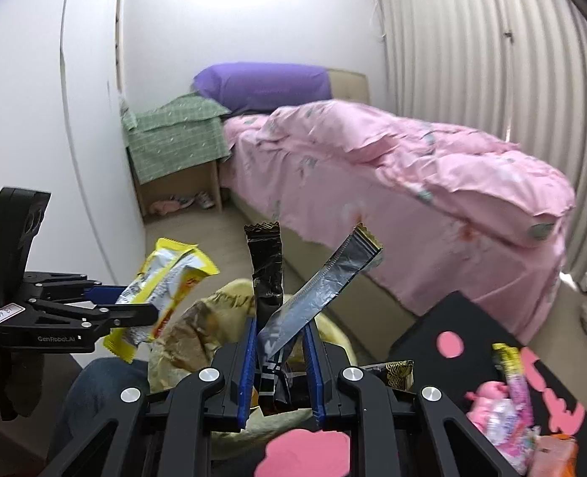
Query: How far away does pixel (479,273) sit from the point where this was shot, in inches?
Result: 15.6
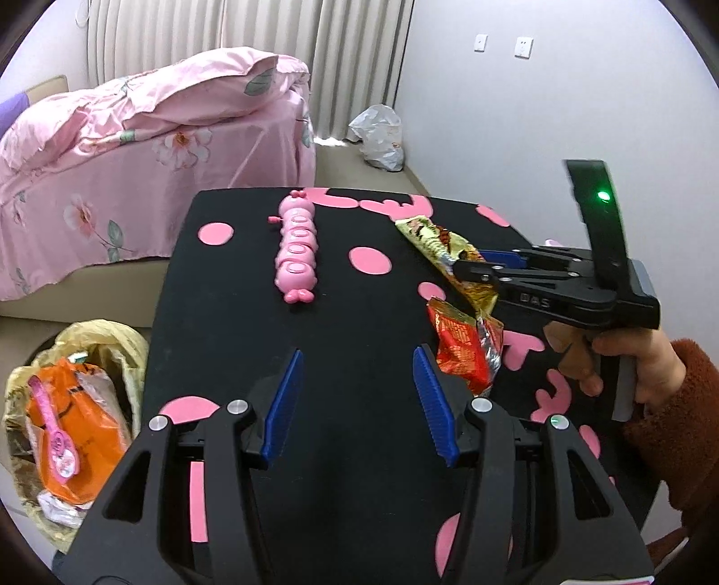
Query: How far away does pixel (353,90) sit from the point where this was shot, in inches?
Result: 68.3
